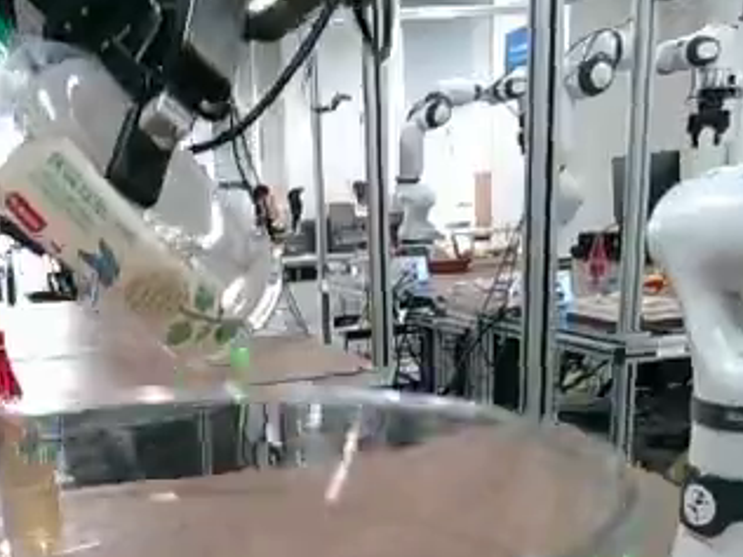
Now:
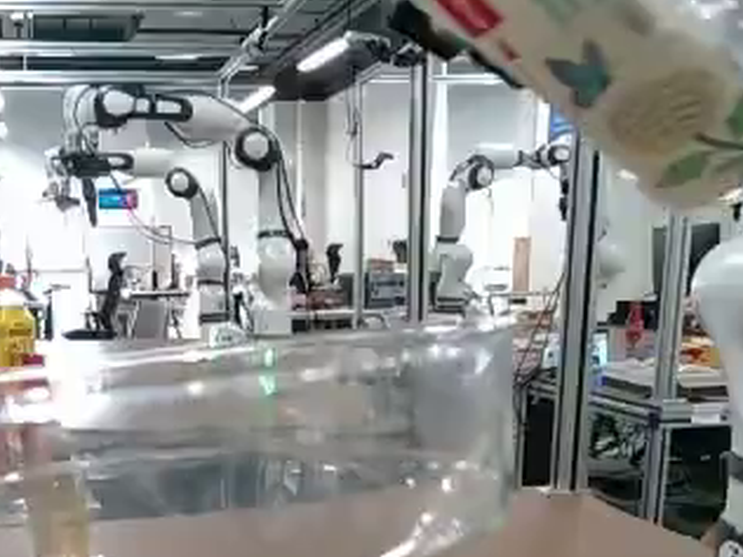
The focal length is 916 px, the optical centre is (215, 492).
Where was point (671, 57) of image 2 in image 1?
moved
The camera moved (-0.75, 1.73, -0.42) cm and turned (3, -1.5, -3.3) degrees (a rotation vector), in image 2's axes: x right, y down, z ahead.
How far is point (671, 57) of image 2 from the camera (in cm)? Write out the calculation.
In image 1: it moved, so can't triangulate
Estimated depth: about 33.1 cm
